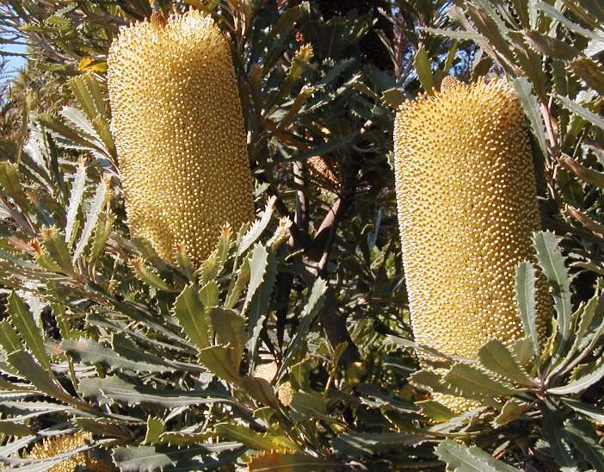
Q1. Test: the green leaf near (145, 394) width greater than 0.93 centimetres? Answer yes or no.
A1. Yes.

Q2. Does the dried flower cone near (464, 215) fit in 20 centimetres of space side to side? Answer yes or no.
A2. Yes.

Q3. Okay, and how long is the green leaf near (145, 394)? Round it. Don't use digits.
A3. Nine centimetres.

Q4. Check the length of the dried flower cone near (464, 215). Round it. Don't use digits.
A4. Twenty centimetres.

